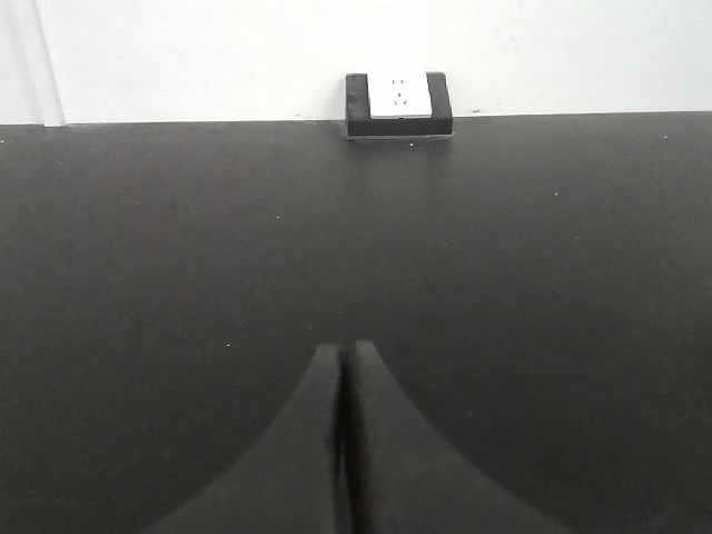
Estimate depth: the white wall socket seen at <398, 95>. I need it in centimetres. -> 78
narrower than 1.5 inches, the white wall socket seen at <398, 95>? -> nope
